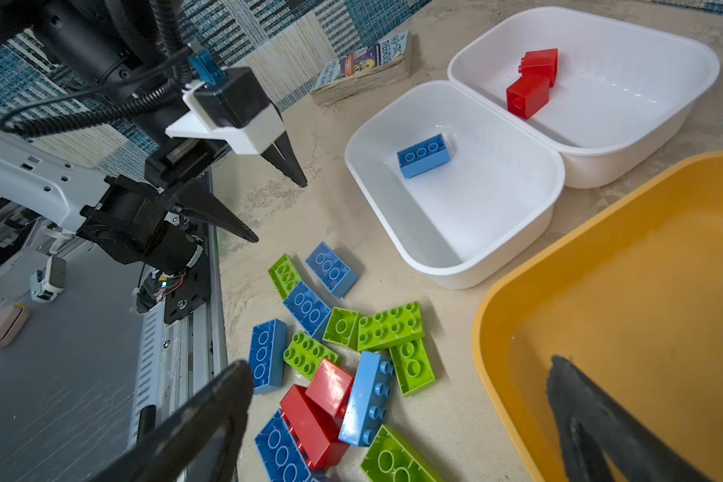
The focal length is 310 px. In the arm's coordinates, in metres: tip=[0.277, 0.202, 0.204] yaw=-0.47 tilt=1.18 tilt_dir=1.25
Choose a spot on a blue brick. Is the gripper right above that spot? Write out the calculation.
Blue brick: at (370, 393)
Where the gripper would land: (483, 436)
Offset right in the image ≈ -0.082 m
Offset up in the image ≈ 0.028 m
Image right, in the arm's axes = (cos(yaw), sin(yaw)) = (cos(-0.47), sin(-0.47)) = (0.892, -0.453)
Image up, in the arm's axes = (-sin(yaw), cos(yaw)) = (0.453, 0.892)
Move = offset right · image right + offset up · image up = -0.082 · (0.892, -0.453) + 0.028 · (0.453, 0.892) = (-0.060, 0.062) m
Target = tip + move = (0.277, 0.202) + (-0.060, 0.062) = (0.217, 0.264) m
Distance to move = √((-0.060)² + 0.062²) = 0.086 m
Lined up (within 0.02 m)? 0.086 ≥ 0.02, so no
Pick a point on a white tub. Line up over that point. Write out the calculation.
White tub: at (634, 73)
Where the gripper would land: (483, 436)
Offset right in the image ≈ 0.223 m
Offset up in the image ≈ 0.293 m
Image right, in the arm's axes = (cos(yaw), sin(yaw)) = (cos(-0.47), sin(-0.47)) = (0.892, -0.453)
Image up, in the arm's axes = (-sin(yaw), cos(yaw)) = (0.453, 0.892)
Move = offset right · image right + offset up · image up = 0.223 · (0.892, -0.453) + 0.293 · (0.453, 0.892) = (0.332, 0.160) m
Target = tip + move = (0.277, 0.202) + (0.332, 0.160) = (0.609, 0.362) m
Distance to move = √(0.332² + 0.160²) = 0.369 m
Lined up already (within 0.02 m)? 0.369 ≥ 0.02, so no
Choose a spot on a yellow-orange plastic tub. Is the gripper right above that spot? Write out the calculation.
Yellow-orange plastic tub: at (682, 297)
Where the gripper would land: (483, 436)
Offset right in the image ≈ 0.165 m
Offset up in the image ≈ 0.073 m
Image right, in the arm's axes = (cos(yaw), sin(yaw)) = (cos(-0.47), sin(-0.47)) = (0.892, -0.453)
Image up, in the arm's axes = (-sin(yaw), cos(yaw)) = (0.453, 0.892)
Move = offset right · image right + offset up · image up = 0.165 · (0.892, -0.453) + 0.073 · (0.453, 0.892) = (0.180, -0.010) m
Target = tip + move = (0.277, 0.202) + (0.180, -0.010) = (0.457, 0.192) m
Distance to move = √(0.180² + (-0.010)²) = 0.180 m
Lined up (within 0.02 m)? 0.180 ≥ 0.02, so no
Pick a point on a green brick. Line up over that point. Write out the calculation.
Green brick: at (304, 355)
Where the gripper would land: (483, 436)
Offset right in the image ≈ -0.172 m
Offset up in the image ≈ 0.071 m
Image right, in the arm's axes = (cos(yaw), sin(yaw)) = (cos(-0.47), sin(-0.47)) = (0.892, -0.453)
Image up, in the arm's axes = (-sin(yaw), cos(yaw)) = (0.453, 0.892)
Move = offset right · image right + offset up · image up = -0.172 · (0.892, -0.453) + 0.071 · (0.453, 0.892) = (-0.121, 0.141) m
Target = tip + move = (0.277, 0.202) + (-0.121, 0.141) = (0.156, 0.343) m
Distance to move = √((-0.121)² + 0.141²) = 0.186 m
Lined up already (within 0.02 m)? 0.186 ≥ 0.02, so no
